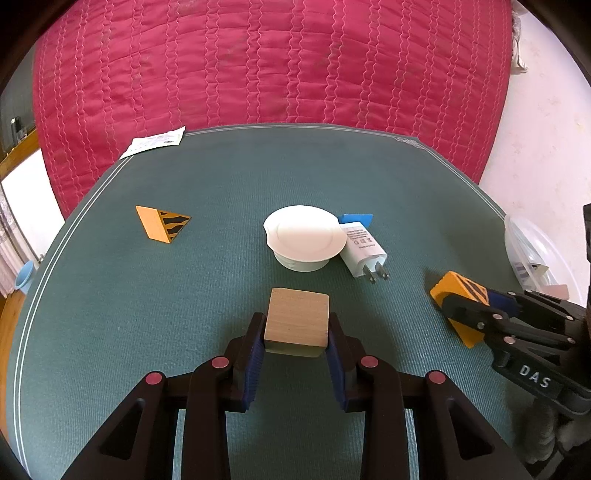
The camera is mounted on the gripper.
Q: Suppose someone stood far beyond both objects, looking straight back toward the camera. Which would be nearer to them, the white plug adapter or the paper slip?
A) the white plug adapter
B) the paper slip
A: B)
Q: Two claims: the pale wooden cube at 296,329 is to the left of the paper slip, or the pale wooden cube at 296,329 is to the right of the paper slip, from the camera's view. Which direction appears in the true claim: left or right?
A) left
B) right
A: B)
Q: Moving a pointer leftward across the image, is the paper slip reached after the white plug adapter?
A) no
B) yes
A: B)
Q: If you guide a person facing the camera toward the red quilted cover at 395,85 by clock directions, with 12 straight ahead, is it closer to 3 o'clock or 9 o'clock?
A) 3 o'clock
B) 9 o'clock
A: B)
Q: Suppose a cable pulls the paper slip and the pale wooden cube at 296,329 toward the lens at the same speed. Does the pale wooden cube at 296,329 arrive first?
A) yes
B) no
A: A)
Q: Compared with the pale wooden cube at 296,329, does the white plug adapter need the focus ring turned more toward minimum focus?
A) yes
B) no
A: B)
